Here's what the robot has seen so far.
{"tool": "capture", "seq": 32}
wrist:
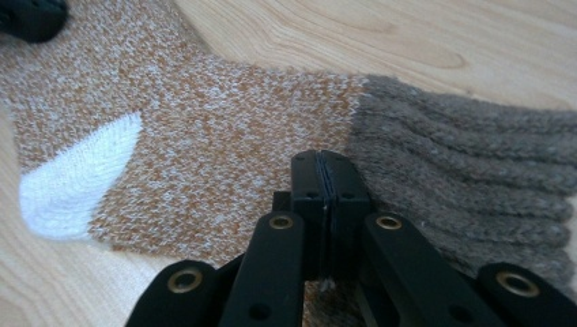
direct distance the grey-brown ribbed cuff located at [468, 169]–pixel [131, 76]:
16.6cm
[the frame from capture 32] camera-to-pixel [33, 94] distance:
16.2cm
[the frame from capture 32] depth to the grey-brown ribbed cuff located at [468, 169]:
10.4cm
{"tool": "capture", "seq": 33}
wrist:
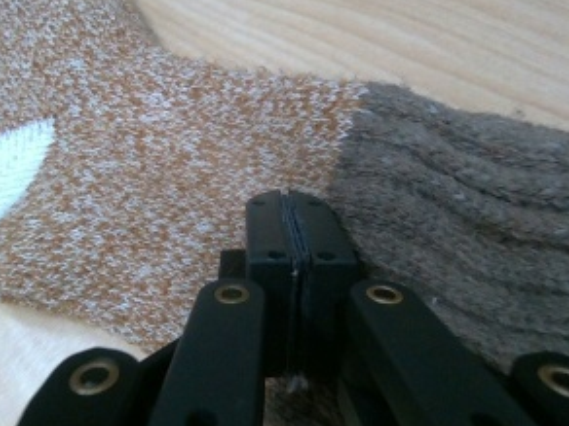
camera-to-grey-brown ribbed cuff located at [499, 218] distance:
10.7cm
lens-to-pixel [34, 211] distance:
11.5cm
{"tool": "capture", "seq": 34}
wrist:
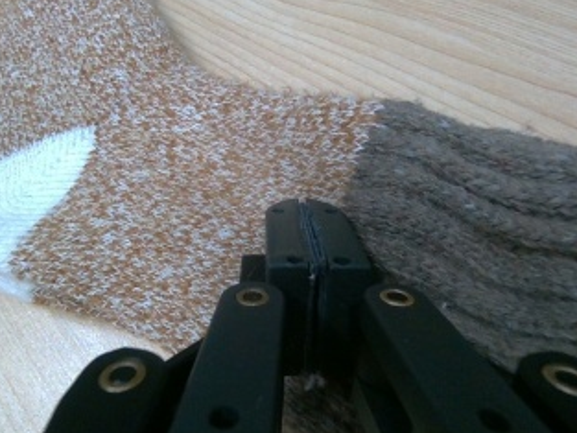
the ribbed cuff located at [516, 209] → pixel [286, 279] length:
6.8cm
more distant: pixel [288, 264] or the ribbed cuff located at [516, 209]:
The ribbed cuff located at [516, 209]
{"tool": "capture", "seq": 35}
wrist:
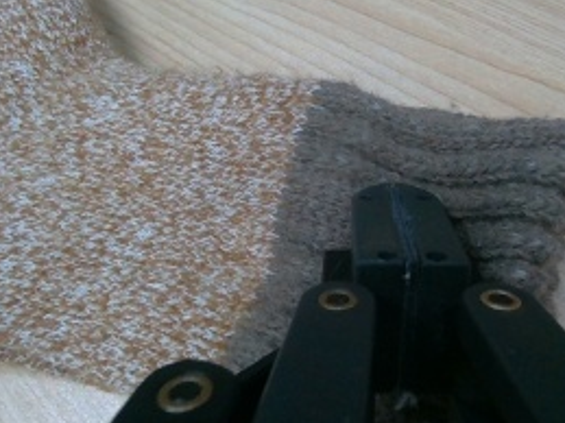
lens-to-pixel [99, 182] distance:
13.9cm
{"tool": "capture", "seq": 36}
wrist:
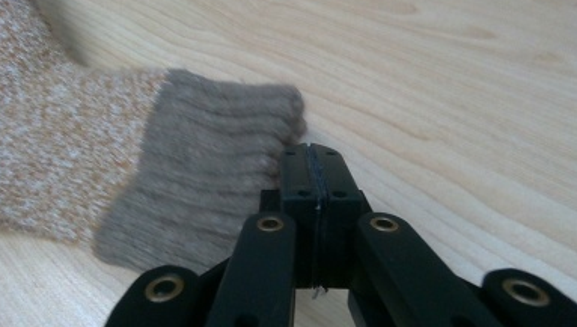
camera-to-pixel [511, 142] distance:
16.7cm
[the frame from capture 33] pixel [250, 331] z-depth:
6.3cm
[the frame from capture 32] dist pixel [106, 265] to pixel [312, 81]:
12.0cm
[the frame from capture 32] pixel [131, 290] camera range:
11.7cm
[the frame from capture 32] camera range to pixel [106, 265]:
12.2cm
